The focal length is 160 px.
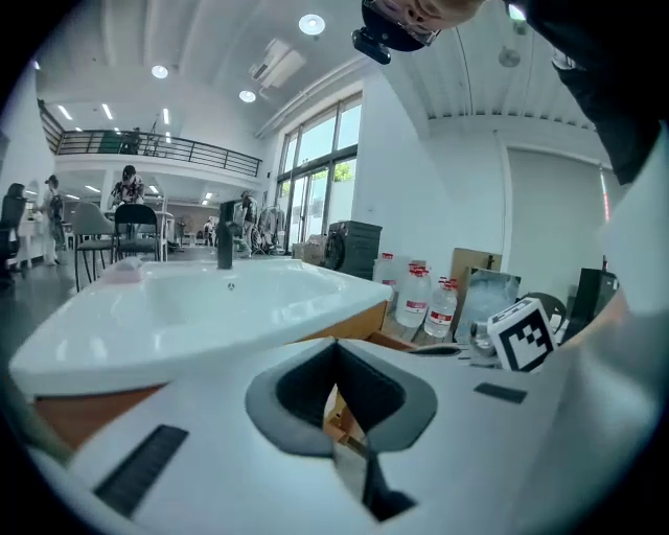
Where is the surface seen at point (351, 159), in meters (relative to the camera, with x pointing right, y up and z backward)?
(0.383, 2.301, -3.053)

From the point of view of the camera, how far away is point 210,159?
12.481ft

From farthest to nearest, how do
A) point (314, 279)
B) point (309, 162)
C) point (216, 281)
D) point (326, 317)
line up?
point (309, 162), point (314, 279), point (216, 281), point (326, 317)

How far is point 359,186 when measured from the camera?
261.2 centimetres

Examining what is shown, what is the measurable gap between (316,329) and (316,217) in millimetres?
3801

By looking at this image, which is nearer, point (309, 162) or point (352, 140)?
point (352, 140)

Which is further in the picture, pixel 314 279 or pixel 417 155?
pixel 417 155

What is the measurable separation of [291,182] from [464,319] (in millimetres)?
4962

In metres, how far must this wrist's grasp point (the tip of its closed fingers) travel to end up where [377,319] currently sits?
0.26

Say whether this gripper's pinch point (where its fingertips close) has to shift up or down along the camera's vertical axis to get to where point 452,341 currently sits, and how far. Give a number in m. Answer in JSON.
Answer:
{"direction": "down", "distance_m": 0.713}

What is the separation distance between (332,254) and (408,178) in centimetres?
159.7

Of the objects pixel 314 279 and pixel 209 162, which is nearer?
pixel 314 279

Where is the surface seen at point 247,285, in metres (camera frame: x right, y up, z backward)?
(-0.213, -0.052, -0.357)

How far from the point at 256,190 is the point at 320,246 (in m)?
4.26

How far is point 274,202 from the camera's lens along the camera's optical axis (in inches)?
191.70

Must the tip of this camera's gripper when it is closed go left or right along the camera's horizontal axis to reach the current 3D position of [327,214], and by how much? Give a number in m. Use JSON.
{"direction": "left", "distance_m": 0.156}

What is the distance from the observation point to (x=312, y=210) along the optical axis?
3.88 meters

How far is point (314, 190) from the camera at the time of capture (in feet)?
12.53

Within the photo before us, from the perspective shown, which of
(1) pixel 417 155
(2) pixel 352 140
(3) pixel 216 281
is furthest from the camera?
(2) pixel 352 140

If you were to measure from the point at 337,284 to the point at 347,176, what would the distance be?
134.88 inches

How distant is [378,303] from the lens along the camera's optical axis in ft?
1.11

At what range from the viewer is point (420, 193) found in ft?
6.35

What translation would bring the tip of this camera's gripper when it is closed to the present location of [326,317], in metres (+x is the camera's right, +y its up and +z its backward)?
(-0.019, -0.025, -0.118)

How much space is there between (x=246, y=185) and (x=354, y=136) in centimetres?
408.9

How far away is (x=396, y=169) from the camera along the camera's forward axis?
2.13 meters

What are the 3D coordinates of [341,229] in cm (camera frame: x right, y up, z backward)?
(8.3, 41.2, -179.9)

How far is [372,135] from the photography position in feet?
7.70
